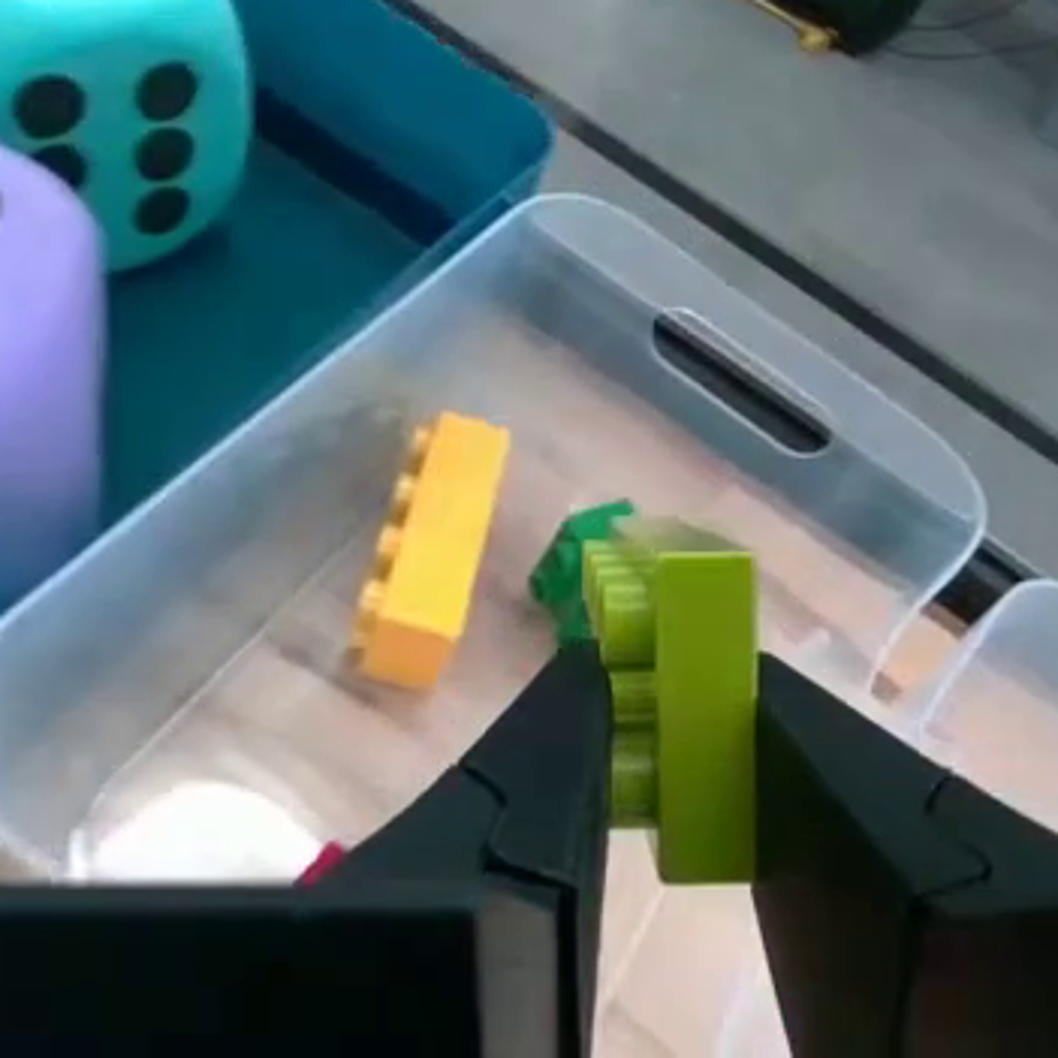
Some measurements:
Width of the yellow brick at pixel 423,547 greater than 1cm? Format: JSON
=> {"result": true}
Straight-line distance, the blue tray at pixel 384,140 to the lime green brick at pixel 679,706 in centimeters? Format: JSON
=> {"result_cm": 27.9}
Tell me the actual length of the yellow brick at pixel 423,547. Report lengths in centimeters. Format: JSON
=> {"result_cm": 7.2}
